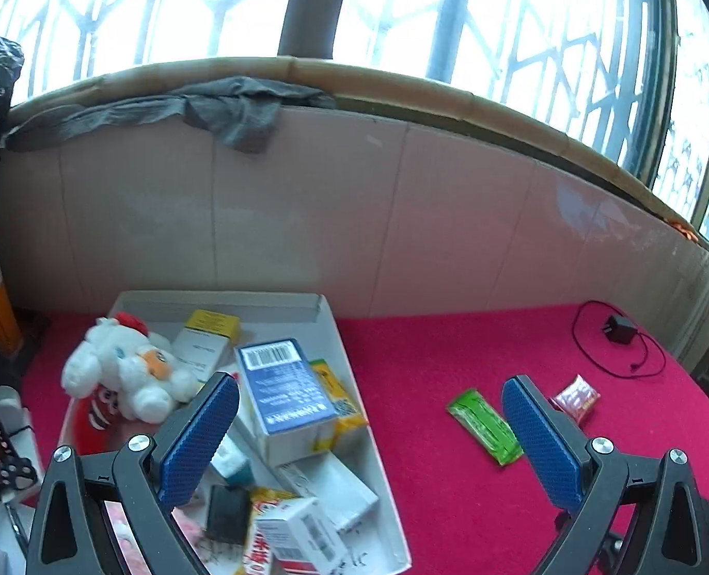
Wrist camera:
Give me the depth of the white tray at <368, 450>.
(A) 14.7cm (B) 22.3cm
(B) 22.3cm
Say the depth of pixel <318, 423>.
(A) 6.4cm (B) 11.0cm (C) 18.6cm
(C) 18.6cm
Who's closer to the camera, pixel <126, 363> or pixel <337, 80>?
(A) pixel <126, 363> (B) pixel <337, 80>
(A) pixel <126, 363>
Which sits in front relative to the camera, pixel <408, 176> or pixel <212, 348>?
(A) pixel <408, 176> (B) pixel <212, 348>
(B) pixel <212, 348>
Looking at this photo, what's the depth of pixel <120, 269>?
(A) 30.3cm (B) 20.5cm (C) 44.7cm (D) 66.0cm
(A) 30.3cm
how far away is pixel <292, 307> from the camera in this shot
(A) 24.2cm (B) 37.0cm
(B) 37.0cm
